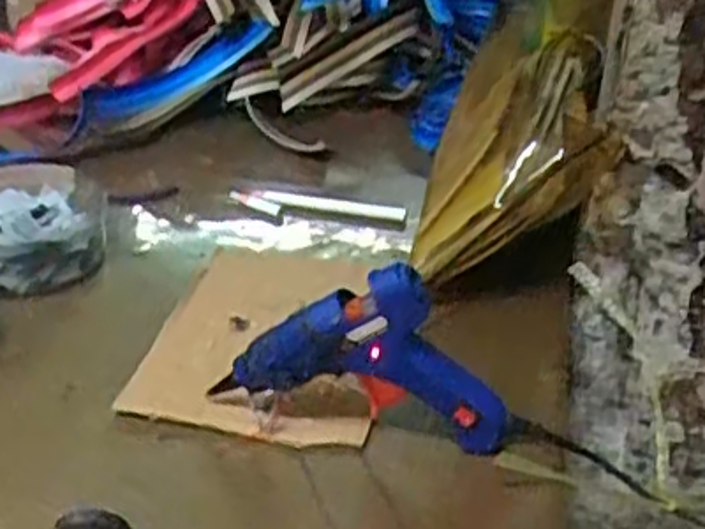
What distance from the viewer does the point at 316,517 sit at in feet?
1.43

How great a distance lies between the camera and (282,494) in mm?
449

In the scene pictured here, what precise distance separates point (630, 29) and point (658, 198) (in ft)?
0.31

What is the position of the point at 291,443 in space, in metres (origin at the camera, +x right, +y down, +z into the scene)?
(-0.030, 0.088, 0.481)

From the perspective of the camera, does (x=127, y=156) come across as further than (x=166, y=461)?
Yes

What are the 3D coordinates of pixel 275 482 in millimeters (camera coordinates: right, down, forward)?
(-36, 101, 456)

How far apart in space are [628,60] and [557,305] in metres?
0.17

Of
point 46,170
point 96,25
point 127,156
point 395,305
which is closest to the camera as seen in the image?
point 395,305

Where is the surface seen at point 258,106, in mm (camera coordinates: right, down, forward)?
(-78, -130, 812)

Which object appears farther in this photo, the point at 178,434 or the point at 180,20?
the point at 180,20

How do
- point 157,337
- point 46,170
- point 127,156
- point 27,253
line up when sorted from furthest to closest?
1. point 127,156
2. point 46,170
3. point 27,253
4. point 157,337

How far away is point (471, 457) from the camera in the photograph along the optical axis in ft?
1.55

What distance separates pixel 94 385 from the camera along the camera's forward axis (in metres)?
0.51

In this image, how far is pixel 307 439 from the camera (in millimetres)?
483

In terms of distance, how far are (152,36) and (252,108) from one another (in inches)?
4.75

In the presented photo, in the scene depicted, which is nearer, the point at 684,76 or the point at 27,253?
the point at 684,76

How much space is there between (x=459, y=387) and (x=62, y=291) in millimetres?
265

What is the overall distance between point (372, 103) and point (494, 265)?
287mm

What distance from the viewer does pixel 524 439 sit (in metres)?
0.47

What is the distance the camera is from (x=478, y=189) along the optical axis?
1.947ft

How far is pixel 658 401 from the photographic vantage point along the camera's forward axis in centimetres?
57.3

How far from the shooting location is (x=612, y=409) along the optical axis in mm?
637

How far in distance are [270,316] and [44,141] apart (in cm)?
32.7
